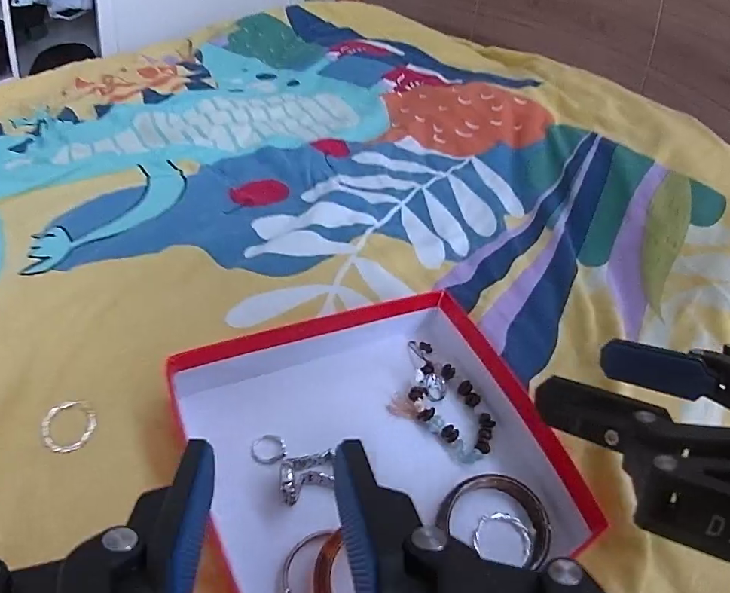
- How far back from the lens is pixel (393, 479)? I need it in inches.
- 10.3 inches from the camera.
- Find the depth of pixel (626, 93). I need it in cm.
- I'd say 57.1 centimeters.
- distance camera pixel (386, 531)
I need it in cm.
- Estimated at 8.0 centimeters.
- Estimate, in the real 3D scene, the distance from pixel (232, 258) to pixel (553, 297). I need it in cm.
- approx 28.9 centimeters
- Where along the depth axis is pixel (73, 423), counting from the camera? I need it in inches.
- 9.6 inches or so.
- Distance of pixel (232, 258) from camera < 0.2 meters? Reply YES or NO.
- NO.
